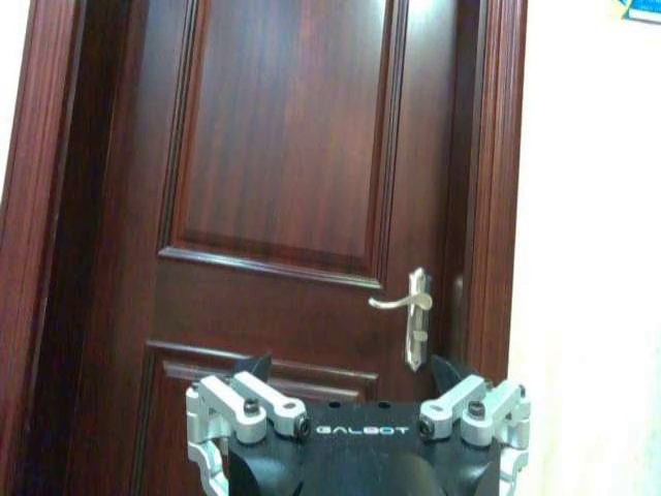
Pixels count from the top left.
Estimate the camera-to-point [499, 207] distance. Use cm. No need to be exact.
56 cm.
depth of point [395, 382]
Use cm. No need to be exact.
65 cm.
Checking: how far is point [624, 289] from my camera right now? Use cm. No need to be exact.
57 cm.
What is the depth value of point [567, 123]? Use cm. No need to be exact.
59 cm.
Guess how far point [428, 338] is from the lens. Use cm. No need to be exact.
65 cm.
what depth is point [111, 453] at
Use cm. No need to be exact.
63 cm.
